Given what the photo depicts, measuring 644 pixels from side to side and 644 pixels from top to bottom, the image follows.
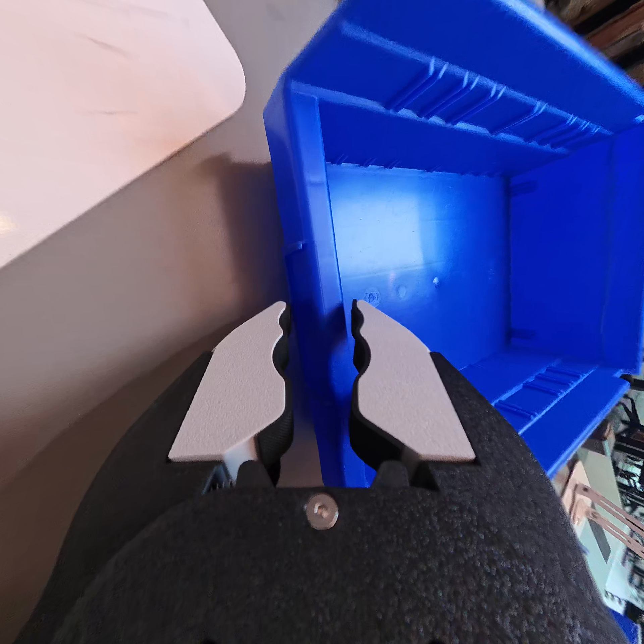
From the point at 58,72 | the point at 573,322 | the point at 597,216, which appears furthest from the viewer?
the point at 573,322

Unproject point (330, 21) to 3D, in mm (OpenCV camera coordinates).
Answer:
(3, -97, 87)

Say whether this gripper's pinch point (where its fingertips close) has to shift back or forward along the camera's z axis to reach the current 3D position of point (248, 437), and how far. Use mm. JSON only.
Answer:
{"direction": "back", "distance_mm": 78}

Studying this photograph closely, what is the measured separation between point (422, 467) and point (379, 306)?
149mm

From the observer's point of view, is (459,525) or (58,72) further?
(58,72)

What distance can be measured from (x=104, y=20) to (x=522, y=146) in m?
0.258

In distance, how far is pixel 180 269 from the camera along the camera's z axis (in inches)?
5.43

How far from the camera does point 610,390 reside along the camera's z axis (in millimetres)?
220

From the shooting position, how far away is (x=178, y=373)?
142 mm

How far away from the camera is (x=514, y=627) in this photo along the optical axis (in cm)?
3.8

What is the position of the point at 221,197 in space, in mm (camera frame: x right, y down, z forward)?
(-54, -66, 145)

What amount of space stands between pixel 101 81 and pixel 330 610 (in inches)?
7.40

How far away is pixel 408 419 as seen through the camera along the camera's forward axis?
0.232ft

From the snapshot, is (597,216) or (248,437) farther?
(597,216)

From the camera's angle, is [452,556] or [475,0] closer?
[452,556]

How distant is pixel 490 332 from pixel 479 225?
0.115 metres

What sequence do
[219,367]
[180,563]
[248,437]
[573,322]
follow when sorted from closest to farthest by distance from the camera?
[180,563], [248,437], [219,367], [573,322]

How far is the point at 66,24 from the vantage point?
0.108 meters

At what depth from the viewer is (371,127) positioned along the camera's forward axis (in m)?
0.140

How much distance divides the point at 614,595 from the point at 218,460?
18.408 feet

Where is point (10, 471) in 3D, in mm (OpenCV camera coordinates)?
(-130, 62, 112)

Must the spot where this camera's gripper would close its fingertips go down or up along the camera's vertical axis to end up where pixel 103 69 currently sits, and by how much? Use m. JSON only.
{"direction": "up", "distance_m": 0.099}

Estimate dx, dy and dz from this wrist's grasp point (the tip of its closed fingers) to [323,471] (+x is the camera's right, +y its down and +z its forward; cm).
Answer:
(0.1, 9.2, 0.7)

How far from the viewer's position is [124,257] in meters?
0.125

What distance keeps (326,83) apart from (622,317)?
1.014 ft

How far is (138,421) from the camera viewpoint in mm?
70

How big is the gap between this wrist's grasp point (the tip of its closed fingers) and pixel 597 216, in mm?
274
